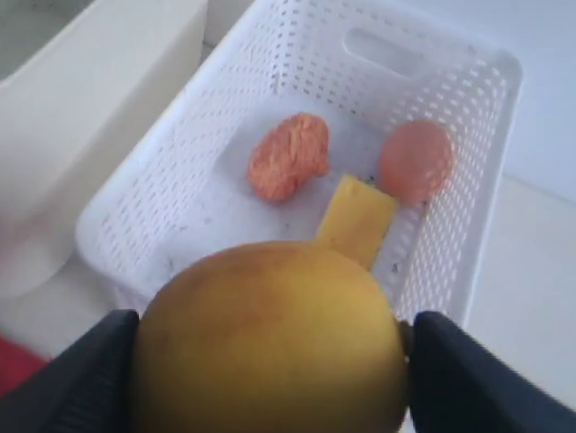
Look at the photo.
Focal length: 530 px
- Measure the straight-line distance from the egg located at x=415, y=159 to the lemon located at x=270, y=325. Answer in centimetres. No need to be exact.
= 24
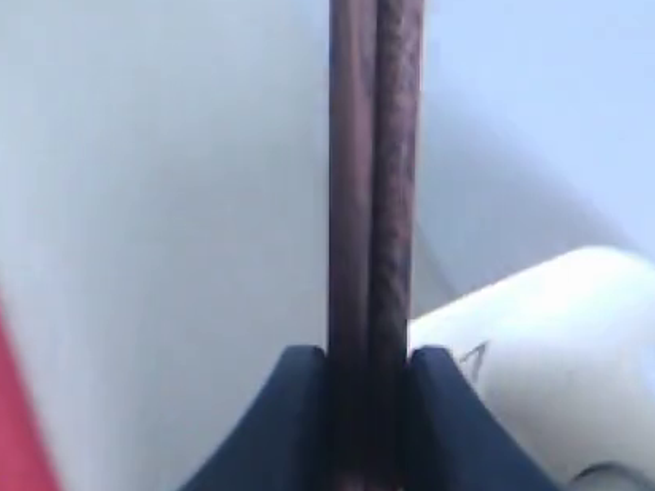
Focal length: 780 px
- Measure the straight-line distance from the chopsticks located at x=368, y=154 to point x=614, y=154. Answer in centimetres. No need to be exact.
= 30
